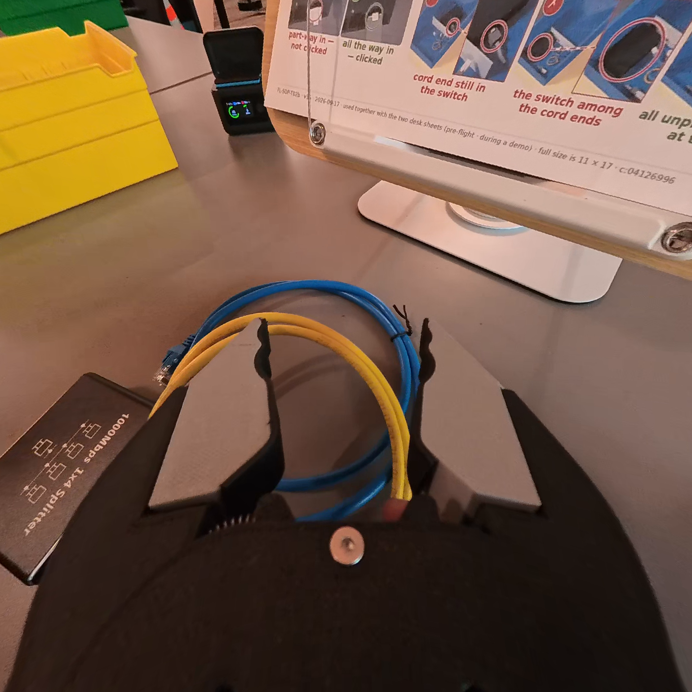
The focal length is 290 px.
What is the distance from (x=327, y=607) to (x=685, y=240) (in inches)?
7.17

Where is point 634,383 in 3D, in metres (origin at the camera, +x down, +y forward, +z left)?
(0.023, 0.180, -0.179)

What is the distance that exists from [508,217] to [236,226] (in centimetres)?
24.4

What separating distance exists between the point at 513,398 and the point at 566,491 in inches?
1.14

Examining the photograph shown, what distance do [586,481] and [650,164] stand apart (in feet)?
0.478

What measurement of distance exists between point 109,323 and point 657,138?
346mm

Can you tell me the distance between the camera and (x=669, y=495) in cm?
14.7

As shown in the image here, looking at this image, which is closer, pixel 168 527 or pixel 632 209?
pixel 168 527

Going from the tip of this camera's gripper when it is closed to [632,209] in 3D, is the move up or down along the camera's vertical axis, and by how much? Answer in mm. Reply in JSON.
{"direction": "up", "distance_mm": 44}

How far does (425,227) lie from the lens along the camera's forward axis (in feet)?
0.876

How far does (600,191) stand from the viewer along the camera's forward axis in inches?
5.28

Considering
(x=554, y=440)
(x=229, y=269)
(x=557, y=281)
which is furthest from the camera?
(x=229, y=269)

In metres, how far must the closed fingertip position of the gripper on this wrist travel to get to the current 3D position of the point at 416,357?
0.064

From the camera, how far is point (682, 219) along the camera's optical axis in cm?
11.8

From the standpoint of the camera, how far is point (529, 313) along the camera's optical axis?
8.41 inches

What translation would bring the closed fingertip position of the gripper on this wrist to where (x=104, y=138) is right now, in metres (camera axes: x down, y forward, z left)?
(-0.198, 0.144, 0.247)

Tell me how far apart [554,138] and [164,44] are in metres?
0.972

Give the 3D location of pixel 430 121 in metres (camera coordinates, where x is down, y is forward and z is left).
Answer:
(-0.124, 0.161, -0.047)

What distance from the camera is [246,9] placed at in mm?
4339

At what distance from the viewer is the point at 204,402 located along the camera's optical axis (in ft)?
0.275

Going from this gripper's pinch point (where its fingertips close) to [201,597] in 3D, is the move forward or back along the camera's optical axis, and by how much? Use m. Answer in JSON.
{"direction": "back", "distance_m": 0.109}

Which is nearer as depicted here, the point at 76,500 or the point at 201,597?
the point at 201,597

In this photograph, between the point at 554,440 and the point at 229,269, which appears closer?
the point at 554,440

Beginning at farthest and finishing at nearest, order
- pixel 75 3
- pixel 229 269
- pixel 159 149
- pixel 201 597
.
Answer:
pixel 75 3
pixel 159 149
pixel 229 269
pixel 201 597

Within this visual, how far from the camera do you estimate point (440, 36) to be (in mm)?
149

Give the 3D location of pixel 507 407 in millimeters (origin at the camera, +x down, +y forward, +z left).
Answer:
(18, 83, -46)

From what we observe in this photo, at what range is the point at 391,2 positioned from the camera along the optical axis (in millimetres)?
156
